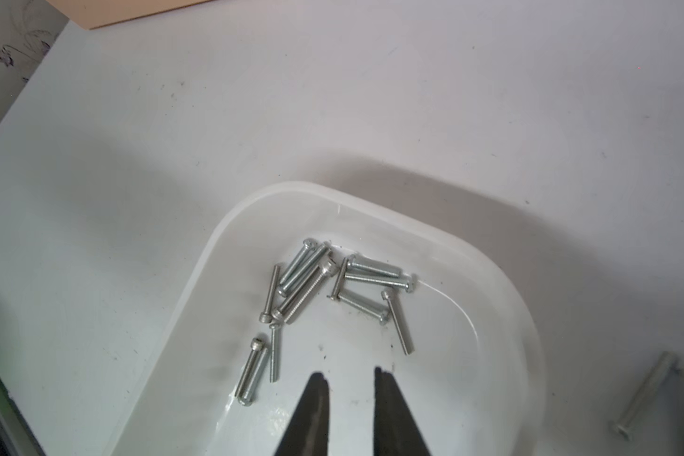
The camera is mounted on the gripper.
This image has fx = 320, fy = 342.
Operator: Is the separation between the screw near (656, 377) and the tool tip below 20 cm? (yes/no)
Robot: yes
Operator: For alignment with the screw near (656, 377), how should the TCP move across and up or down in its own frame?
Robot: right by 14.2 cm, down by 3.9 cm
